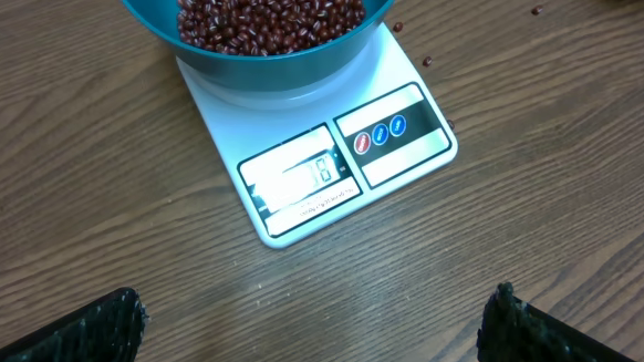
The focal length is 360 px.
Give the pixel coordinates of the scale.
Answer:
[340,164]

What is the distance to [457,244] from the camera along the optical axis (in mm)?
248

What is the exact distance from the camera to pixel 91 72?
281 millimetres

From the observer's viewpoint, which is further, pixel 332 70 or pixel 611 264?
pixel 611 264

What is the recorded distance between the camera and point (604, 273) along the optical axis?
244 millimetres

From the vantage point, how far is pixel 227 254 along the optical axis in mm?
242

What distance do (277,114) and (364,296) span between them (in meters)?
0.14

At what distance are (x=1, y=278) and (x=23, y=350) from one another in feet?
0.79

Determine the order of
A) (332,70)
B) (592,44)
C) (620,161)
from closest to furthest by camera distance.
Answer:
(332,70)
(620,161)
(592,44)

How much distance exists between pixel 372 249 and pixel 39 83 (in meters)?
0.29

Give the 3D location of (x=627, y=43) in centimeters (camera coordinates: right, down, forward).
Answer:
(25.4, -11.4, 29.8)

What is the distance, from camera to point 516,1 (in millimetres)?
309

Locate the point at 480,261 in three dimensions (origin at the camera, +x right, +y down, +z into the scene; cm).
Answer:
(10.8, 5.5, 24.5)

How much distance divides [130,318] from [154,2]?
7.61 inches

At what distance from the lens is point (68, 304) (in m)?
0.23

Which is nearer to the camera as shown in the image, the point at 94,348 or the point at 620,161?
the point at 94,348

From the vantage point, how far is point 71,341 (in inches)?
2.72

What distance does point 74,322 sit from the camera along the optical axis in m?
0.07
